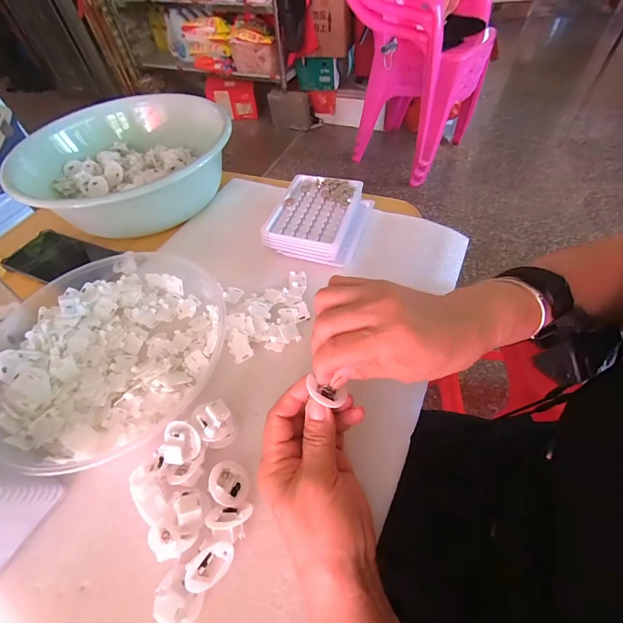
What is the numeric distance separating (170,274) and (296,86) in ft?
7.101

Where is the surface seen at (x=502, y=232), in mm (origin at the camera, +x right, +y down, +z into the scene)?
(879, -365, 1460)

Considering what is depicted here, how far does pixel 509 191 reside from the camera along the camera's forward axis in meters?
1.615

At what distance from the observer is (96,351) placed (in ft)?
1.077

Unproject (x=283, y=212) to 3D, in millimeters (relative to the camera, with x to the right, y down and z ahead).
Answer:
(-36, -126, 403)

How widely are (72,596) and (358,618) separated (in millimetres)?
196

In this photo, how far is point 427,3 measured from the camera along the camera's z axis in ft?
3.744

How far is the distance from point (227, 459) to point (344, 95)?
2.345 meters

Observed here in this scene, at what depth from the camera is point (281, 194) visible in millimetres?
485

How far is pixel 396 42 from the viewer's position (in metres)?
1.381

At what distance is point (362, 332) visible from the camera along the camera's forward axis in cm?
19.9

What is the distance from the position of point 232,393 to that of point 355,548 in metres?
0.162

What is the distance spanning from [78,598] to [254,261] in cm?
35.1

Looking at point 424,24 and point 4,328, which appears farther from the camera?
point 424,24

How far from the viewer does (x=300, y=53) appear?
6.098ft

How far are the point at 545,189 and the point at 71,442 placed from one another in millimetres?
2097

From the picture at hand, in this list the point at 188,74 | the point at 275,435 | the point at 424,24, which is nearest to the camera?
the point at 275,435

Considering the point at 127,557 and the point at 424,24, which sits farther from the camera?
the point at 424,24

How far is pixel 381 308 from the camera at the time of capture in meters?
0.201

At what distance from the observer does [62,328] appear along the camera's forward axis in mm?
336

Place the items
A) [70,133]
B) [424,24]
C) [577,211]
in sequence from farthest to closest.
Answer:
[577,211], [424,24], [70,133]

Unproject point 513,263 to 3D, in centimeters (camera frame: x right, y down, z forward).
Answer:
(85.9, -20.5, 134.7)

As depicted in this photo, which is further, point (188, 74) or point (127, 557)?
point (188, 74)
